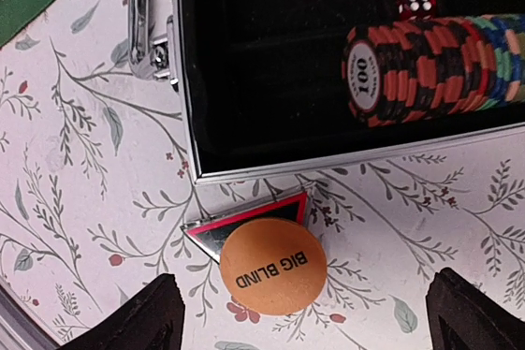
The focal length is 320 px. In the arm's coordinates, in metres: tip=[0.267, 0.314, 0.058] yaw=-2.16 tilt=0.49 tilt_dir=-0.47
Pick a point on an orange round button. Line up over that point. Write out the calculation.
Orange round button: pixel (273, 261)
Where the gripper would land: (309, 255)
Error right in the picture ≈ -0.015 m
Error up in the picture ≈ -0.003 m
Picture right, in the arm's axes = (cos(yaw), sin(yaw)) = (cos(-2.16), sin(-2.16)) = (-0.556, -0.831)
Picture up, in the arm's axes = (-sin(yaw), cos(yaw)) = (0.831, -0.556)
Move = error right × picture right + error up × picture up = -0.015 × (-0.556, -0.831) + (-0.003) × (0.831, -0.556) = (0.006, 0.014) m
New position = tip + move = (0.267, 0.314) + (0.006, 0.014) = (0.273, 0.328) m
Distance to move = √(0.006² + 0.014²) = 0.015 m
Already lined up (within 0.02 m)? 0.015 < 0.02, so yes
